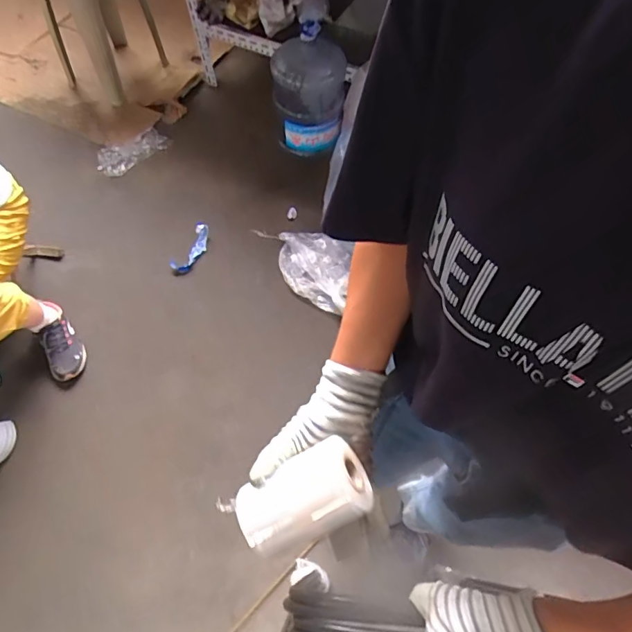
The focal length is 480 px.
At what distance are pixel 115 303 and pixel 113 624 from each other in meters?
0.946

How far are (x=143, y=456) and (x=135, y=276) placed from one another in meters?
0.703

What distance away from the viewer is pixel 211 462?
48.88 inches

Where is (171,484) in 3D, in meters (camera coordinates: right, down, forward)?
(-0.364, 0.425, 1.208)

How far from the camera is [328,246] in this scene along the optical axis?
159.9 centimetres

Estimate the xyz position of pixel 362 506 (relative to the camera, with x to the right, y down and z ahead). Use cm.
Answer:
(3.9, 15.8, 39.7)

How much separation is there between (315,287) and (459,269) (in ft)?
4.295

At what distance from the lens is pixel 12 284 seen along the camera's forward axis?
3.950ft

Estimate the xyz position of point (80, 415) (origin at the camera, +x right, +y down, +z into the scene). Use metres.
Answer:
(-0.658, 0.277, 1.336)

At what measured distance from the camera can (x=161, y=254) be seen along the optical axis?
1.773 metres

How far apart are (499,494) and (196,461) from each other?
99.1cm

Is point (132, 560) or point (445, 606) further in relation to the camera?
point (132, 560)

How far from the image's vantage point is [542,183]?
0.301 m

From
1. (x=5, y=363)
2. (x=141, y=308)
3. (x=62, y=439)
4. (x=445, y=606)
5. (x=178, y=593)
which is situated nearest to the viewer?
(x=445, y=606)

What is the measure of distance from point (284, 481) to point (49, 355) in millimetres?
1226

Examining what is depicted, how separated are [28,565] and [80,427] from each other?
337mm

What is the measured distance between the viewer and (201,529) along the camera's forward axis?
1.192 meters

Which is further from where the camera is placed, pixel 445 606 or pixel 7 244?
pixel 7 244

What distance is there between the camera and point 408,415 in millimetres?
572

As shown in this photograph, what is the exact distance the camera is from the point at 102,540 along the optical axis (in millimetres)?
1143

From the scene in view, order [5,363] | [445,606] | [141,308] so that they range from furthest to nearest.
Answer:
1. [141,308]
2. [5,363]
3. [445,606]

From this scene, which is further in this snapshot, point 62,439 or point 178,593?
point 62,439

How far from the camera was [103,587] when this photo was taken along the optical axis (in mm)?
1114
